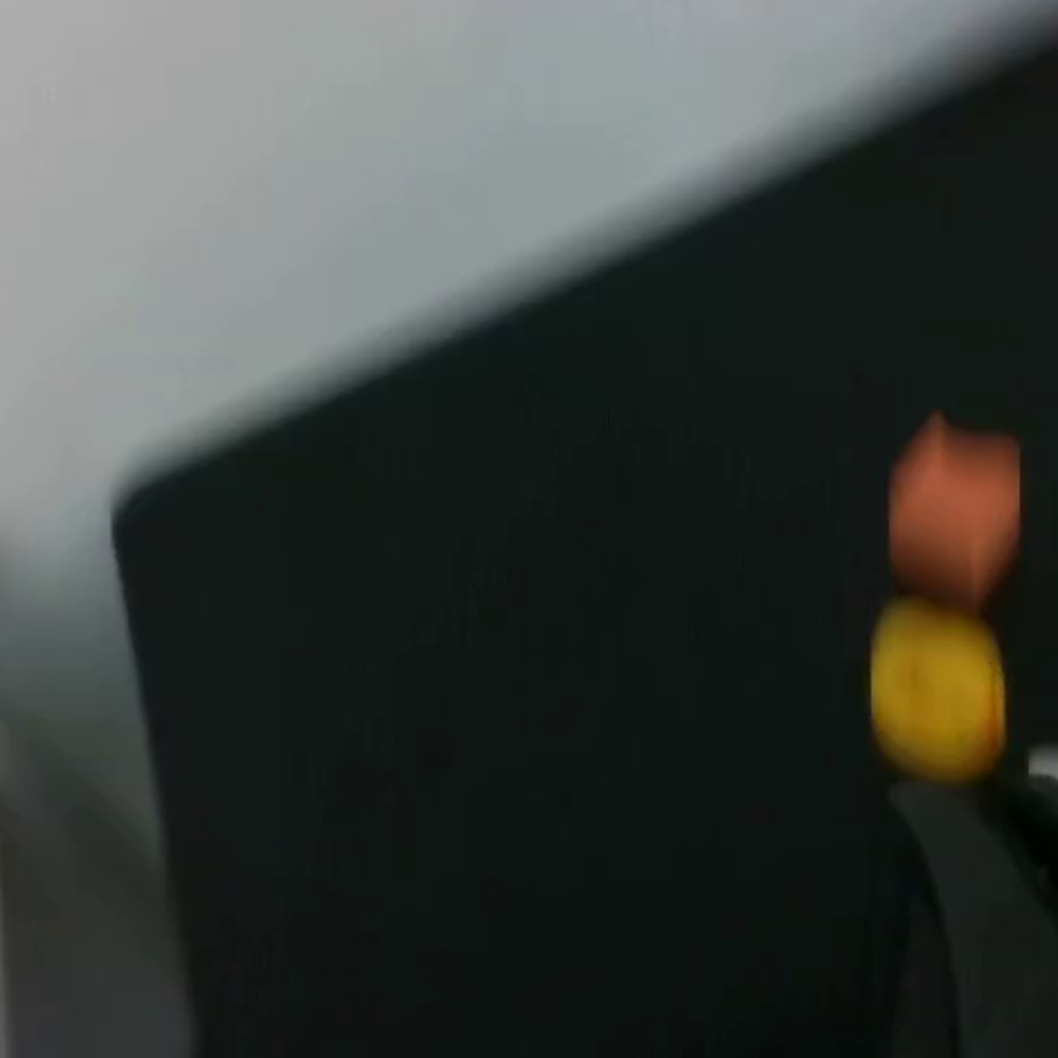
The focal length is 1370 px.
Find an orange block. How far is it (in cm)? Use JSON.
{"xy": [955, 496], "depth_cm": 58.3}
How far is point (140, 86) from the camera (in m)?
0.65
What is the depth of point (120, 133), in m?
0.67
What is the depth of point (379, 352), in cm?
80.5
